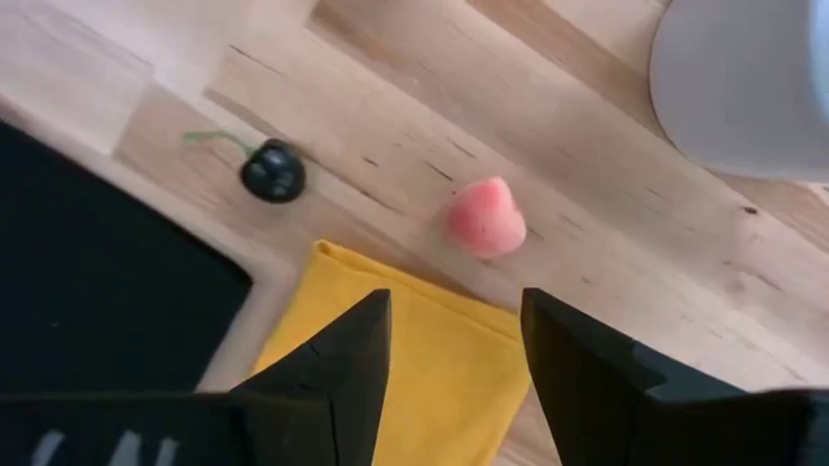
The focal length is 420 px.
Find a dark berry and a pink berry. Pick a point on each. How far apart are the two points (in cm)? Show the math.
Dark berry: at (273, 171), depth ≈ 16.4 cm
Pink berry: at (488, 216), depth ≈ 16.1 cm
Difference across the image ≈ 8.5 cm
Depth difference = 16.4 - 16.1 = 0.3 cm
Straight-line distance = sqrt(difference across the image^2 + depth difference^2) = sqrt(8.5^2 + 0.3^2) = 8.5 cm
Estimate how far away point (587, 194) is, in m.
0.188
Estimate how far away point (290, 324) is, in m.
0.181
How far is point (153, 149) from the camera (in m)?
0.178
